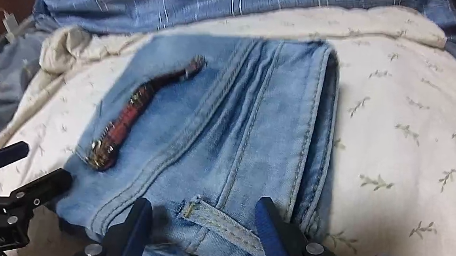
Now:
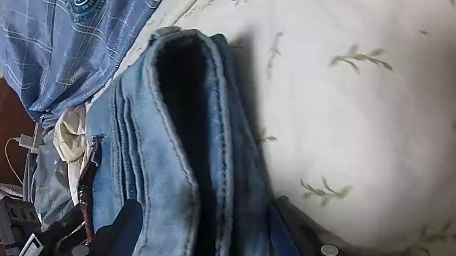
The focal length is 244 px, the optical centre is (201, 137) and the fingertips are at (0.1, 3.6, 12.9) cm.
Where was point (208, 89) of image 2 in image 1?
[328, 94]
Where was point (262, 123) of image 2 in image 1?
[338, 136]
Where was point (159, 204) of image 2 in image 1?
[260, 144]
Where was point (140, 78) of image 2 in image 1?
[310, 53]
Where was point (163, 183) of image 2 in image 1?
[272, 127]
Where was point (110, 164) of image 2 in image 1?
[210, 87]
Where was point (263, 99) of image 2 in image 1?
[343, 124]
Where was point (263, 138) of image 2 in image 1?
[337, 144]
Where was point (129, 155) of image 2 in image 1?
[245, 92]
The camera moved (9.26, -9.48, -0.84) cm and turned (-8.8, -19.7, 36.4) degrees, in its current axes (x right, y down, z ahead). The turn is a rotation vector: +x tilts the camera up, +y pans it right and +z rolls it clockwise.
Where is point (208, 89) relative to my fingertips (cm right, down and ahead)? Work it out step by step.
In image 1: (328, 94)
Lens distortion: too large to triangulate
Estimated depth ≈ 12.9 cm
Right of the camera = (x - centre x) · depth / focal length = (208 - 201) · 12.9 / 244 = 0.4 cm
Down from the camera = (y - centre y) · depth / focal length = (89 - 137) · 12.9 / 244 = -2.5 cm
Offset = (right, down, depth) - fingertips = (0.4, -2.5, 12.9) - (0.1, 3.6, 12.9) = (0.3, -6.1, 0.0) cm
Would the fingertips close on that exact spot? no
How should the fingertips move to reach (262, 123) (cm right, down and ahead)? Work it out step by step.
In image 1: (338, 136)
Lens distortion: too large to triangulate
Estimated depth ≈ 12.7 cm
Right of the camera = (x - centre x) · depth / focal length = (262 - 201) · 12.7 / 244 = 3.2 cm
Down from the camera = (y - centre y) · depth / focal length = (123 - 137) · 12.7 / 244 = -0.7 cm
Offset = (right, down, depth) - fingertips = (3.2, -0.7, 12.7) - (0.1, 3.6, 12.9) = (3.1, -4.3, -0.2) cm
Would the fingertips close on that exact spot? no
